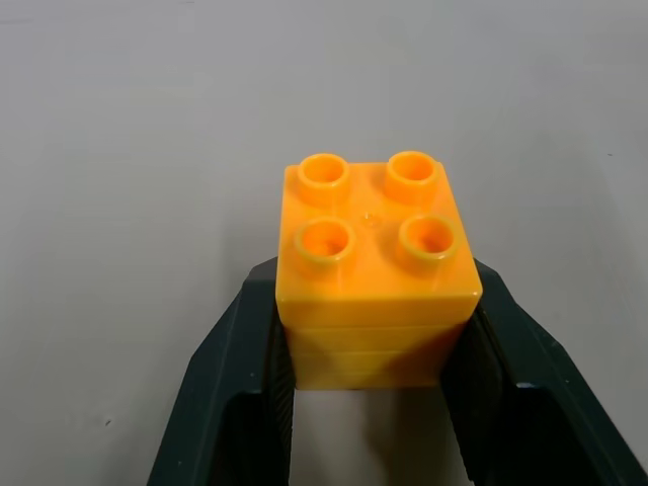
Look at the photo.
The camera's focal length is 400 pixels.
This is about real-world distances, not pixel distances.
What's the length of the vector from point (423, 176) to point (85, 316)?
88 mm

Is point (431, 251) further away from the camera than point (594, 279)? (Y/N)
N

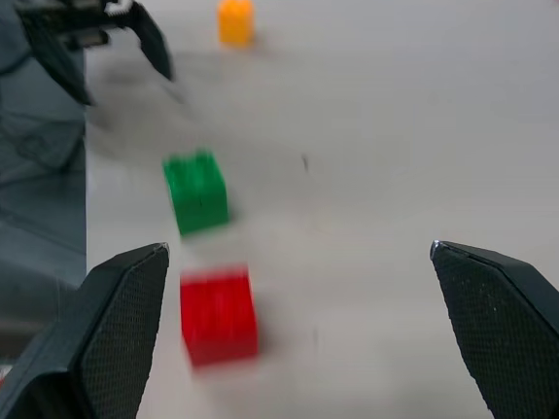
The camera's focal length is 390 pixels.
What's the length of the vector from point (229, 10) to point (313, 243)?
276 mm

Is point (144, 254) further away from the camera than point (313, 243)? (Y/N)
N

